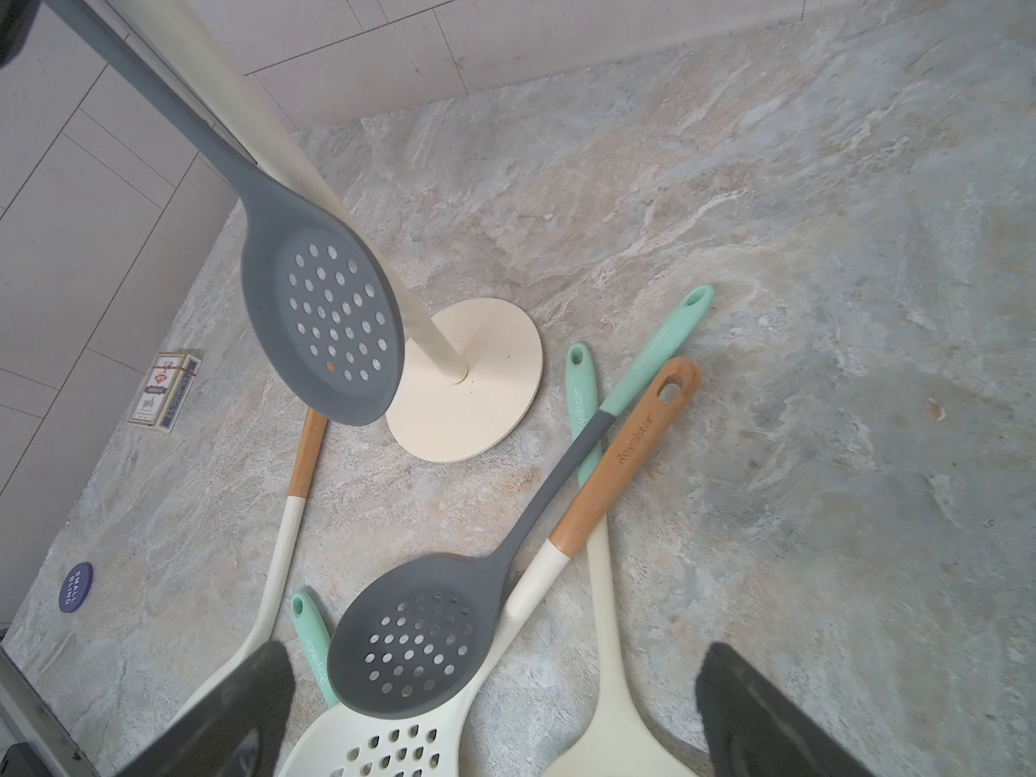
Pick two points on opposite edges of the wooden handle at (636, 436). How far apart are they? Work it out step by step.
Physical size ≈ 12.6 cm
Opposite edges: (556, 546), (692, 362)
Size in pixels = √((692 - 556)² + (546 - 362)²) = 229 px
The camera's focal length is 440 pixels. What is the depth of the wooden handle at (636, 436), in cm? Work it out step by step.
Distance = focal length × physical size / size in pixels = 440 × 12.6 / 229 = 24.2 cm
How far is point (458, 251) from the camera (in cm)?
42.2
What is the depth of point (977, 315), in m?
0.237
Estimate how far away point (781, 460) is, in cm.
25.1
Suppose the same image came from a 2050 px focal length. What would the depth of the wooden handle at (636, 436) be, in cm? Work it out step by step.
Distance = focal length × physical size / size in pixels = 2050 × 12.6 / 229 = 112.8 cm
